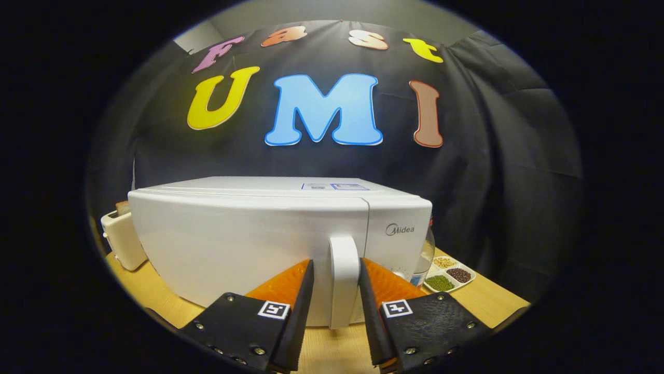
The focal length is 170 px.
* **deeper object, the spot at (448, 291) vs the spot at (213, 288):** The spot at (448, 291).
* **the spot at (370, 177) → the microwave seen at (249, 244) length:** 41.6 centimetres.
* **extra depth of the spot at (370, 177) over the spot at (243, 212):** 36.7 centimetres.
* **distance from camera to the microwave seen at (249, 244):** 12.7 centimetres.
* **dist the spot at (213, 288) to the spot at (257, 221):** 12.9 centimetres.
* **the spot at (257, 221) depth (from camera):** 12.6 centimetres.
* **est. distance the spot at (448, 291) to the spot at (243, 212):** 39.5 centimetres.
